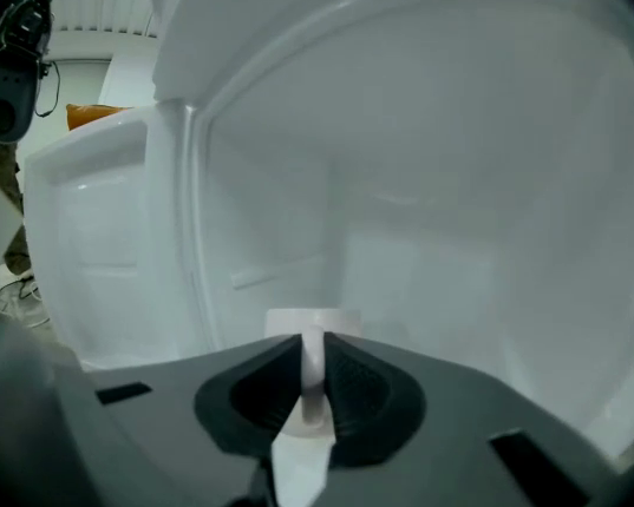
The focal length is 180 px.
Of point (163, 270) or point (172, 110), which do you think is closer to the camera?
point (172, 110)

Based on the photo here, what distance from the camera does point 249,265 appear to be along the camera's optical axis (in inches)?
6.68

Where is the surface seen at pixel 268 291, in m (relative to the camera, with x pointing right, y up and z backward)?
(-0.054, -0.043, -0.192)

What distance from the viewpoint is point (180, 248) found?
0.445 ft

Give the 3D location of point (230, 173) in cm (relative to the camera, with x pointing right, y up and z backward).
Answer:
(-7.1, 6.6, -13.1)

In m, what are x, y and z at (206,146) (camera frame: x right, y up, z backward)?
(-0.088, 0.085, -0.114)

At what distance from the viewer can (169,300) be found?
147mm

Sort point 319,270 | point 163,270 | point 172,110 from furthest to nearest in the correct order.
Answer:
1. point 319,270
2. point 163,270
3. point 172,110

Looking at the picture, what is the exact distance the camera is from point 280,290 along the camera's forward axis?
0.667ft

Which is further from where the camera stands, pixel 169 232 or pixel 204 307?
pixel 204 307

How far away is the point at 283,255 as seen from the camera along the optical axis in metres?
0.196

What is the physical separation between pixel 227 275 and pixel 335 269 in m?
0.134

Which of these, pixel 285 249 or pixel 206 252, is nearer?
pixel 206 252

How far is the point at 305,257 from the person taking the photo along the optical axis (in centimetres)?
21.8

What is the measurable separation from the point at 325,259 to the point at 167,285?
183 mm

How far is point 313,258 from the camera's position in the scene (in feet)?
0.740

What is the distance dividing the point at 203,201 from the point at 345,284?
188 mm

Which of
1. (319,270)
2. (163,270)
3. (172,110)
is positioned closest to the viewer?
(172,110)

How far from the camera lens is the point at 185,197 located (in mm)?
125

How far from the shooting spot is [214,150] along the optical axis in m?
0.117

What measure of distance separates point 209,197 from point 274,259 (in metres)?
0.091

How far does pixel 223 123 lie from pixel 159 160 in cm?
6.9

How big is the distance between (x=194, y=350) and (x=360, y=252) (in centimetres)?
22.5
